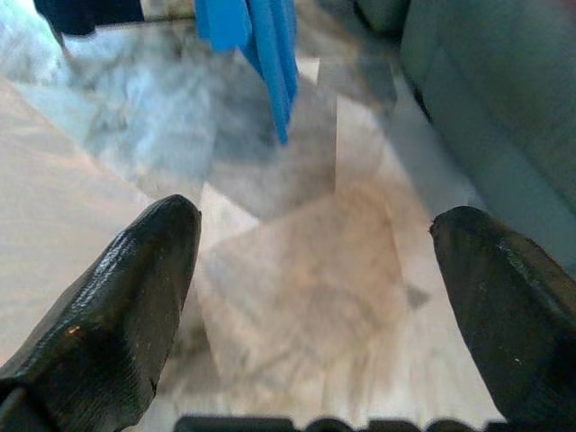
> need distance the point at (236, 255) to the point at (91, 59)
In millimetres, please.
720 mm
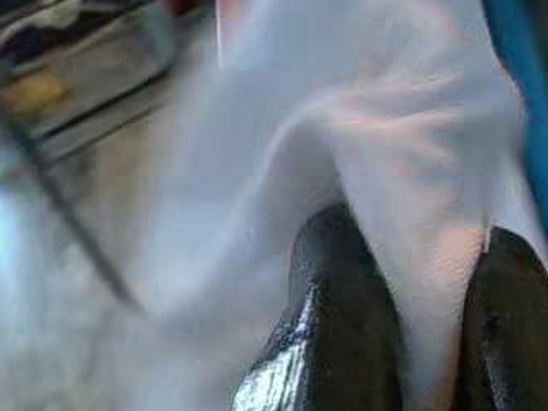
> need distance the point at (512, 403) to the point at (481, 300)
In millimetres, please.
11 mm
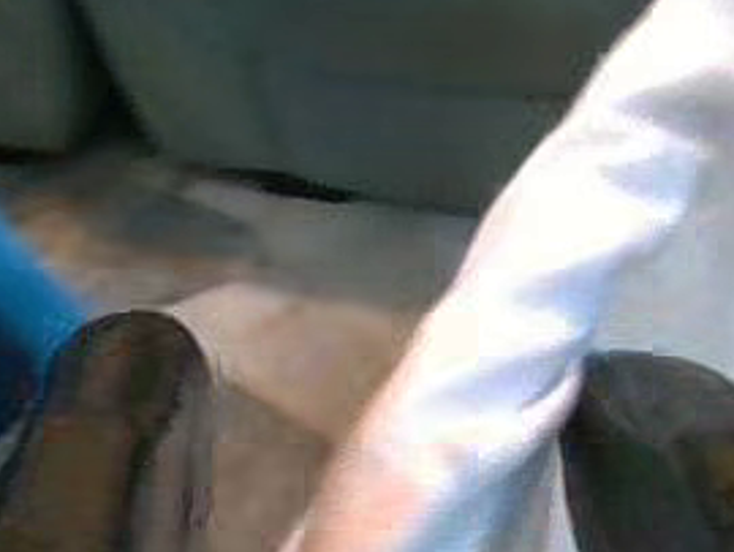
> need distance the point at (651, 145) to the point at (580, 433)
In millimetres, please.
32 mm
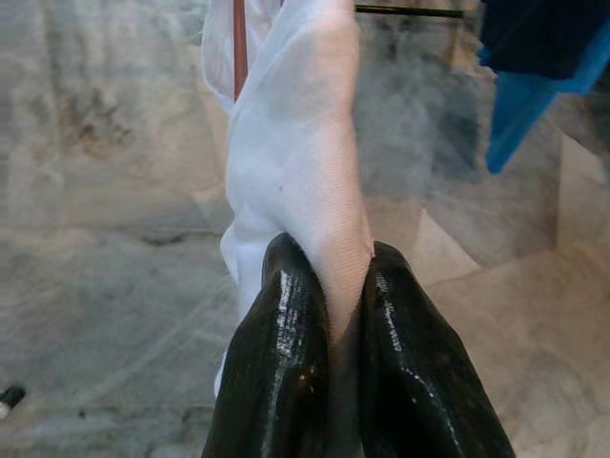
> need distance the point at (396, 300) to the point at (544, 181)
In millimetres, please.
1003 mm
